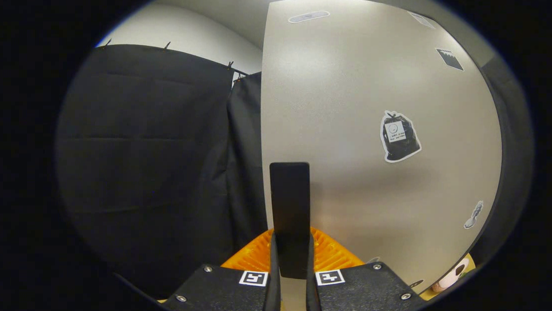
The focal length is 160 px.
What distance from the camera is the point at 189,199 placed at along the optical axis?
0.820m

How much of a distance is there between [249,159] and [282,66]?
0.843m

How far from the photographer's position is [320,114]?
165 millimetres

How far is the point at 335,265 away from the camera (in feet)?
0.243

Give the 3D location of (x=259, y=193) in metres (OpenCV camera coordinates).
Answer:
(-0.102, 0.260, 0.936)

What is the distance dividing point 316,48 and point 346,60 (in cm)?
4.8

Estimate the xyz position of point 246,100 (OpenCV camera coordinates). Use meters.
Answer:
(-0.223, -0.451, 1.083)

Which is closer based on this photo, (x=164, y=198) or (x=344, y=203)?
(x=344, y=203)

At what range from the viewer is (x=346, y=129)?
0.500ft

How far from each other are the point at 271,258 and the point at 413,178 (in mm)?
157

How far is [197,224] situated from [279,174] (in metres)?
0.953

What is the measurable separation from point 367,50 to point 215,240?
1.181 metres

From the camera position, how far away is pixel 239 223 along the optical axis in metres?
0.972

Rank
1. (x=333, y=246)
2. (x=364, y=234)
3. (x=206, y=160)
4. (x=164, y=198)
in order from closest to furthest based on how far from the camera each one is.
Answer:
(x=333, y=246) < (x=364, y=234) < (x=164, y=198) < (x=206, y=160)

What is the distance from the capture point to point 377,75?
0.439ft

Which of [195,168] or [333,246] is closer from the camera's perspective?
[333,246]

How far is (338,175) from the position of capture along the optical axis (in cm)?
15.6

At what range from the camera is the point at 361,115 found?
5.68 inches

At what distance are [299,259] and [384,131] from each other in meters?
0.164

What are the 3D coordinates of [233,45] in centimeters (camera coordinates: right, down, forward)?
(-69.4, -185.9, 181.1)

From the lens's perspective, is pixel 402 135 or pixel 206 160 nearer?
pixel 402 135

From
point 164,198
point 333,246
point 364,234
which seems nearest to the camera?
point 333,246

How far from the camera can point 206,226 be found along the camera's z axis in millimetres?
849
